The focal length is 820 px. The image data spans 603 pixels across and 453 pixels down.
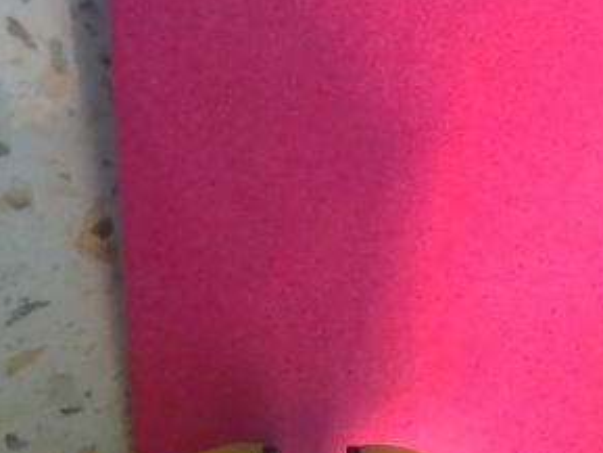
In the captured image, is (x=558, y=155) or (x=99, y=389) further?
(x=558, y=155)

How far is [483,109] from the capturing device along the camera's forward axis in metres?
0.09

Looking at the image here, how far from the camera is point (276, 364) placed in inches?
3.57

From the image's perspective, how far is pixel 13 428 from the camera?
2.95 inches

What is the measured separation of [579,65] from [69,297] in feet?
0.22

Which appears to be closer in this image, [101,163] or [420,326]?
[101,163]

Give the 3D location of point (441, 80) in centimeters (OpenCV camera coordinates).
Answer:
(1.5, -1.6, 9.0)

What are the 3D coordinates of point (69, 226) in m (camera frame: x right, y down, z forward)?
(-0.020, 0.000, 0.071)

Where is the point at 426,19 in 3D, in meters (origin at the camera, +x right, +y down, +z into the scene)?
(0.013, -0.022, 0.086)

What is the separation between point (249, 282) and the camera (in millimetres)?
85

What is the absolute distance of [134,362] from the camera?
0.261 feet

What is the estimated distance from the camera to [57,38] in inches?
2.52

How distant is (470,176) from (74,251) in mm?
48

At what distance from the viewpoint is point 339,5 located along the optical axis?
79 millimetres

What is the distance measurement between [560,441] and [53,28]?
0.326 feet

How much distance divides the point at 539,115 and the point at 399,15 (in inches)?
1.03

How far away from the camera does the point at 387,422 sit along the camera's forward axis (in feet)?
0.34

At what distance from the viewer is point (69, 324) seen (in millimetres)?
74

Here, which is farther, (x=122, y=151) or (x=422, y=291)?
(x=422, y=291)
